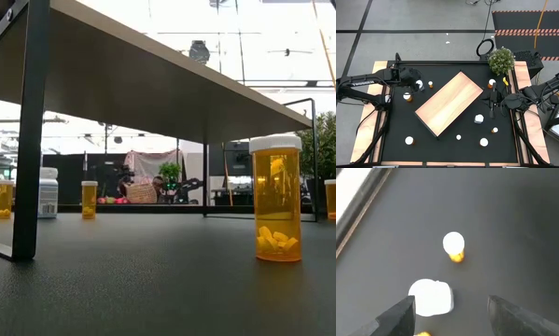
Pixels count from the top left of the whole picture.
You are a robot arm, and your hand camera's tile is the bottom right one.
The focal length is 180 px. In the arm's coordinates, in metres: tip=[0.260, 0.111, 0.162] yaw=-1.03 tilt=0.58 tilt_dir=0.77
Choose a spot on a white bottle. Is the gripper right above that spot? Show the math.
White bottle: at (431, 297)
Spot straight below the gripper: (458, 308)
Error right in the image ≈ -0.029 m
Error up in the image ≈ 0.010 m
Image right, in the arm's axes = (cos(yaw), sin(yaw)) = (cos(-1.03), sin(-1.03)) = (0.515, -0.857)
Image up, in the arm's axes = (-sin(yaw), cos(yaw)) = (0.857, 0.515)
Move = error right × image right + error up × image up = -0.029 × (0.515, -0.857) + 0.010 × (0.857, 0.515) = (-0.006, 0.030) m
New position = tip + move = (0.260, 0.111) + (-0.006, 0.030) = (0.254, 0.141) m
Length of the move = √((-0.006)² + 0.030²) = 0.031 m
Lined up (within 0.02 m)? 0.031 ≥ 0.02, so no
